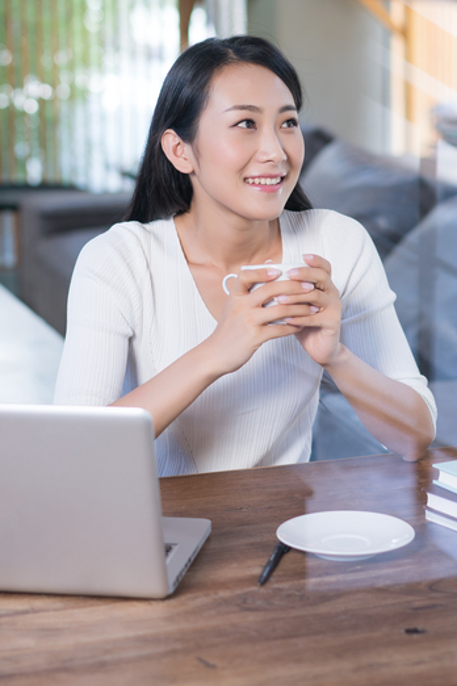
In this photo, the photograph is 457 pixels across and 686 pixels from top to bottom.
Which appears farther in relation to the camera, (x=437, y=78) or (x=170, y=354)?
(x=437, y=78)

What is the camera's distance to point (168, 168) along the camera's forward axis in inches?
63.8

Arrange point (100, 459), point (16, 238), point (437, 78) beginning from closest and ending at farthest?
point (100, 459) < point (437, 78) < point (16, 238)

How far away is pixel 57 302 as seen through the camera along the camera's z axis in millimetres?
3132

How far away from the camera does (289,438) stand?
161 cm

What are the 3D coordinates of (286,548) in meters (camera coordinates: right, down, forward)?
(0.05, 0.17, 1.22)

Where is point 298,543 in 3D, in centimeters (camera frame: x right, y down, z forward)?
(6, 16, 123)

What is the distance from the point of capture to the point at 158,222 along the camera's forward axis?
63.3 inches

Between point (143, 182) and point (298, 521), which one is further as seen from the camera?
point (143, 182)

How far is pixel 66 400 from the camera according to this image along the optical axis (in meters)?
1.48

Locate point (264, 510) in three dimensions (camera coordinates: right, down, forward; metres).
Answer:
(0.03, 0.15, 1.32)

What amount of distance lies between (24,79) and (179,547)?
11.6 ft

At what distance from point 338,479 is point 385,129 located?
1.58 m

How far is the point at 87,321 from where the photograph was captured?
4.93 ft

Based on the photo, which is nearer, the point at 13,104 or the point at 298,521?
the point at 298,521

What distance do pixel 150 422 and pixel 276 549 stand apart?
0.20 m

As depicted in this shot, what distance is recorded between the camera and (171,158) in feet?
5.25

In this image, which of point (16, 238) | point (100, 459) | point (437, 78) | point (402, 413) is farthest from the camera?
point (16, 238)

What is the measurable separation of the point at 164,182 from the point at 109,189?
2.32m

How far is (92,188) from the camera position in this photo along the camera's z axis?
4.03 m

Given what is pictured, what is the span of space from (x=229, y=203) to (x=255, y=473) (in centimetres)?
29

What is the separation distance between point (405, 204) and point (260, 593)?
153 cm

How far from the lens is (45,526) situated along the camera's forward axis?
1.13 m
